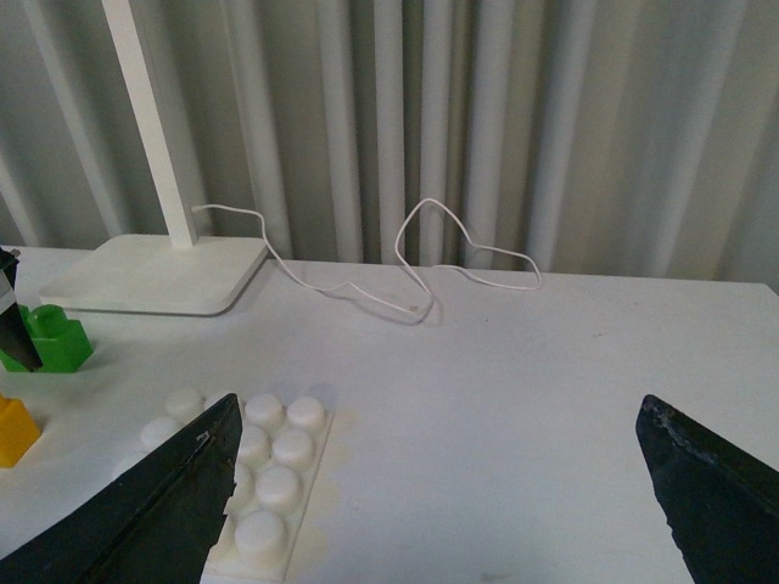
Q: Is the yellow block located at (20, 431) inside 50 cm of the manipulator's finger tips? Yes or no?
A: Yes
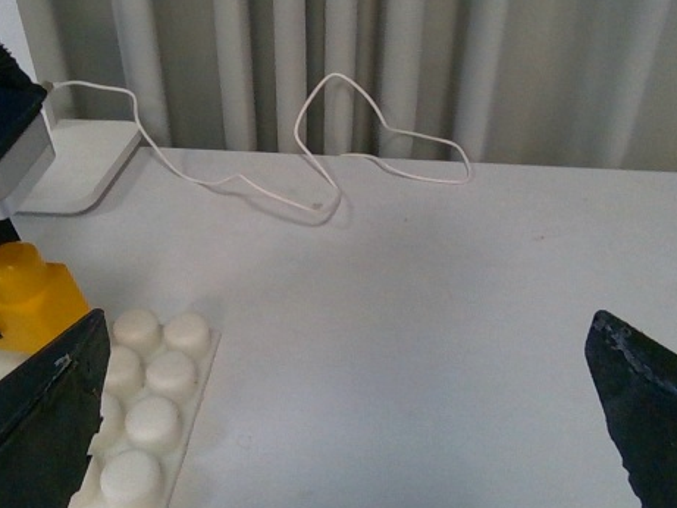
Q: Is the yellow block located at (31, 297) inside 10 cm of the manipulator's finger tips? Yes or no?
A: No
